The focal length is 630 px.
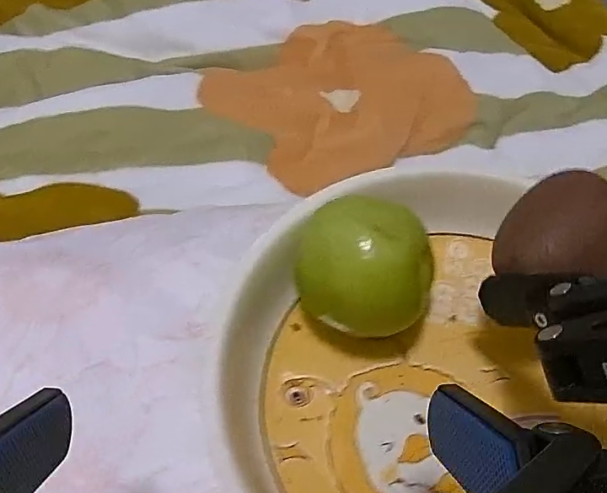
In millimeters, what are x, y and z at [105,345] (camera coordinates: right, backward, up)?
(-79, -243, -40)

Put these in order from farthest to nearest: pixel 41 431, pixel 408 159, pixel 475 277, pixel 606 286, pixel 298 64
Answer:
1. pixel 298 64
2. pixel 408 159
3. pixel 475 277
4. pixel 606 286
5. pixel 41 431

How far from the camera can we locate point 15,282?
0.259 m

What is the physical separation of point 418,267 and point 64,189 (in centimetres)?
40.3

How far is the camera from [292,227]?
0.242 meters

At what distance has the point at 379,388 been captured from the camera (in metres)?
0.234

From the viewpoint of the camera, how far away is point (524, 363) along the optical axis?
0.243 m

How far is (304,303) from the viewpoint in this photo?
0.235 metres

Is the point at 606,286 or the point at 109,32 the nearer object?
the point at 606,286

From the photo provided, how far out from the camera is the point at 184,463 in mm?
215

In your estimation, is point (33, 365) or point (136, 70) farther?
point (136, 70)

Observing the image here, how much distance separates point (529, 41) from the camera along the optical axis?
0.716m

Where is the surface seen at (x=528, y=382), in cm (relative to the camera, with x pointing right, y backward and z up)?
(9.1, -23.7, -5.4)

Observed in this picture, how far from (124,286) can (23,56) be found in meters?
0.505

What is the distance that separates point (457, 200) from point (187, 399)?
0.143m

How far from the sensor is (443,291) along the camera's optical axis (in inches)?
10.35

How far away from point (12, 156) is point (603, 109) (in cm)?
61.5
